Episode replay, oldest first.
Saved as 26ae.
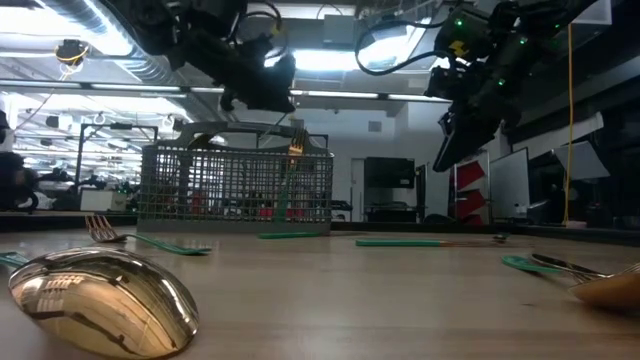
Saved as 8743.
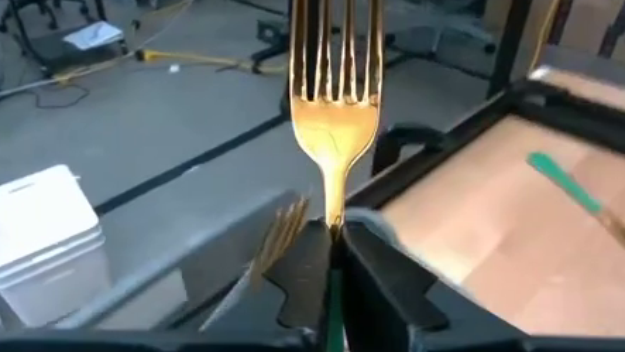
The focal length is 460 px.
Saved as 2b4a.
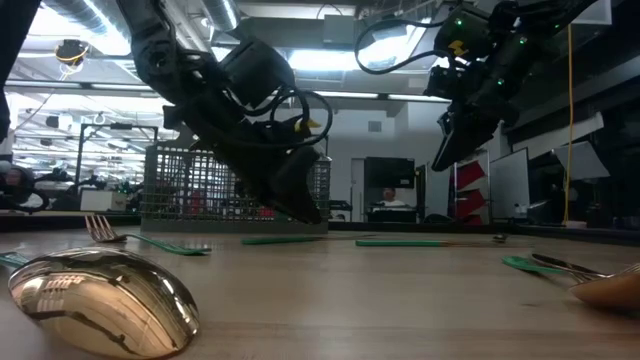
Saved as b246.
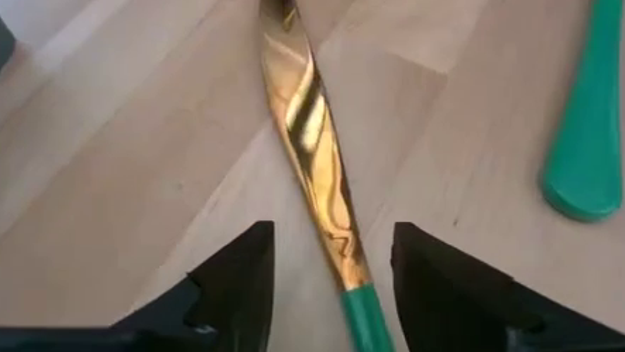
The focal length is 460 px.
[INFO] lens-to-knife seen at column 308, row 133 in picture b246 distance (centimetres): 14.4
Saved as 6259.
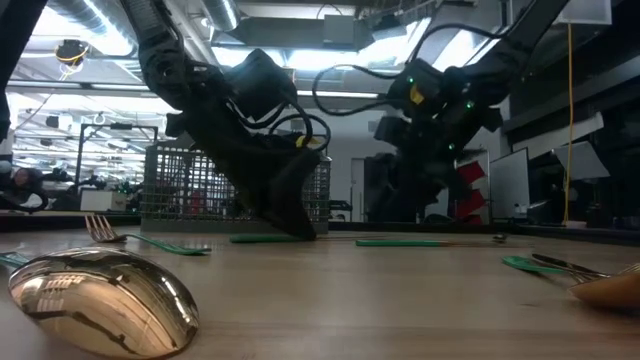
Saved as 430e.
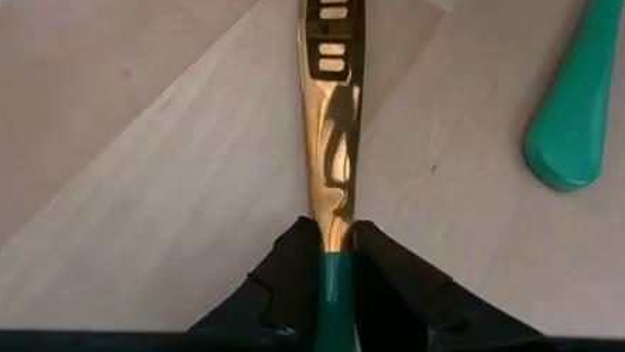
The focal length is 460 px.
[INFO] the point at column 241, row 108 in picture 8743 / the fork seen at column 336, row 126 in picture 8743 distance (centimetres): 237.5
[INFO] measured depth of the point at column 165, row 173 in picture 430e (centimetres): 8.4
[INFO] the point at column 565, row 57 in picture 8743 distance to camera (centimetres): 297.7
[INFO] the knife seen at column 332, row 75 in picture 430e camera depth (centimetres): 9.6
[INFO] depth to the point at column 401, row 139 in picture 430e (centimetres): 9.9
